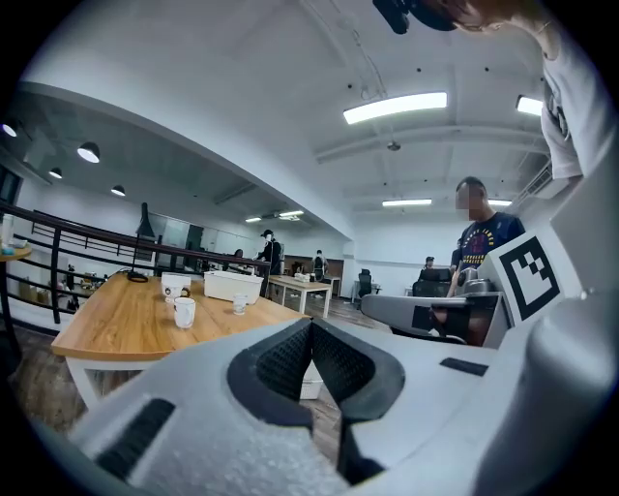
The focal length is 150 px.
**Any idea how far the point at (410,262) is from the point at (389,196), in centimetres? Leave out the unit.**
215.8

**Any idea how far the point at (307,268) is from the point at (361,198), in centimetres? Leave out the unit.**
326.4

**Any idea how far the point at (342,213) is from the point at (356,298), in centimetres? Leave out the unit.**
286.8

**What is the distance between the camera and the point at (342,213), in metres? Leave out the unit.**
4.296

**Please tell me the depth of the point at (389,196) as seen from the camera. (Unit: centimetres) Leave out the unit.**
380.7

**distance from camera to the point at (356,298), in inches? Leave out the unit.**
183.5

